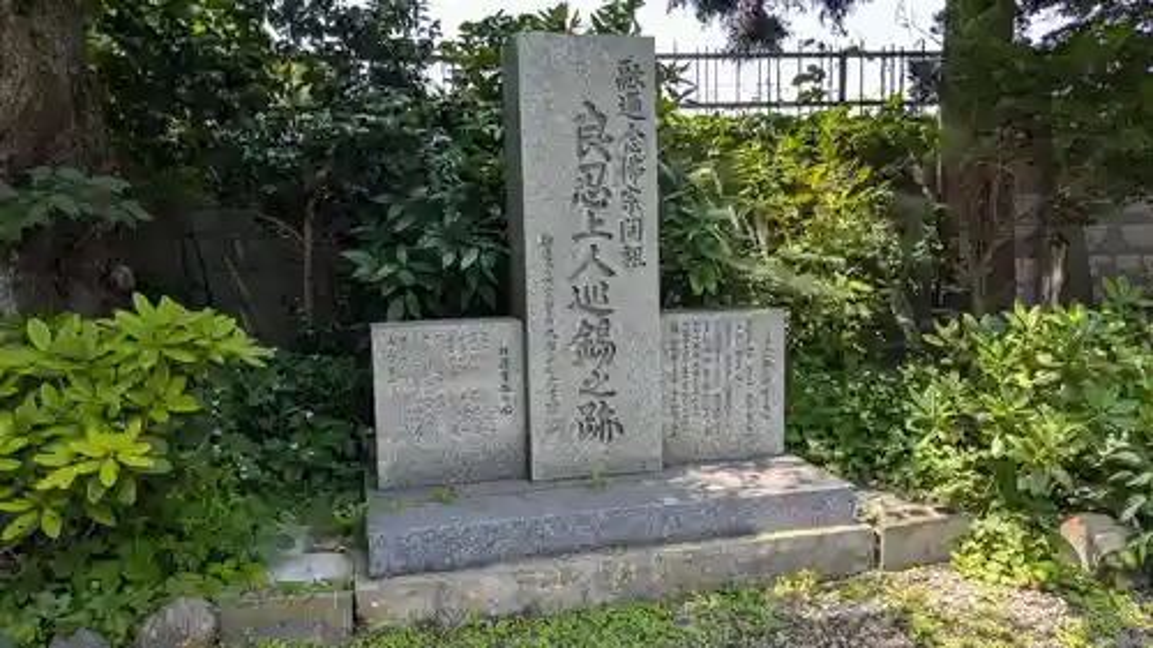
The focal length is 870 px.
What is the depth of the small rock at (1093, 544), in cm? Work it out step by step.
Edges: (1076, 561), (1123, 527)
Real size ≈ 20.4 cm
Size in pixels = √((1123 − 1076)² + (561 − 527)²) = 58 px
Depth = focal length × real size ÷ size in pixels = 870 × 20.4 ÷ 58 = 306.0 cm
